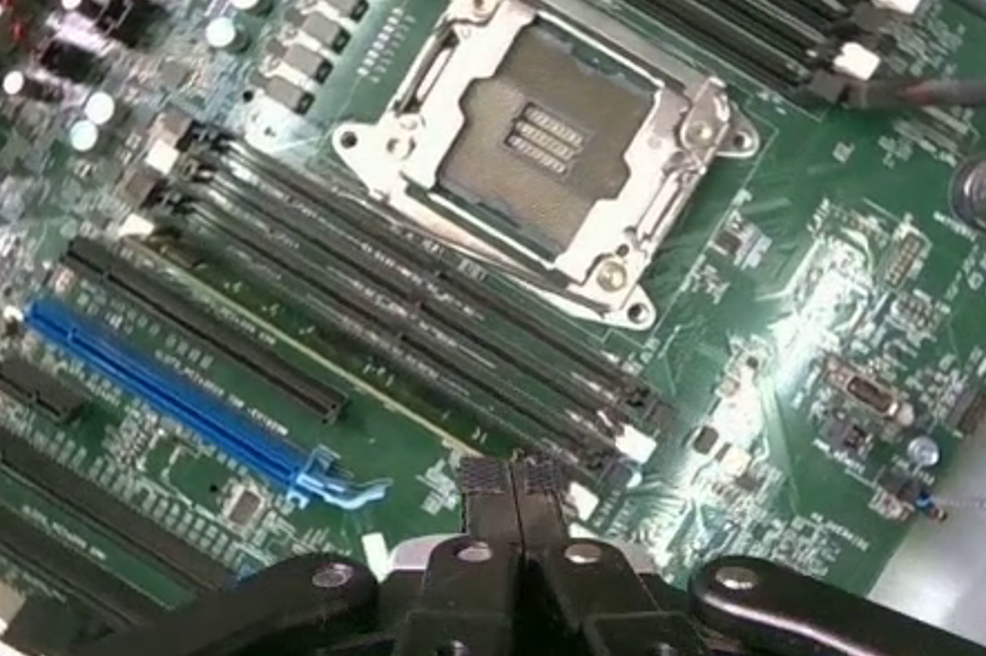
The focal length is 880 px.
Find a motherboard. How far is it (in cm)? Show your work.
Location: (458, 146)
Opposite edges: (3, 84), (873, 581)
Size in pixels = √((873 − 3)² + (581 − 84)²) = 1002 px
True size ≈ 28.1 cm
Distance from the camera = focal length × true size / size in pixels = 880 × 28.1 / 1002 = 24.7 cm
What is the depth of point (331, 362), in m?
0.251
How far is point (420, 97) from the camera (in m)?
0.247
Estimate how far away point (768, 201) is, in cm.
24.5
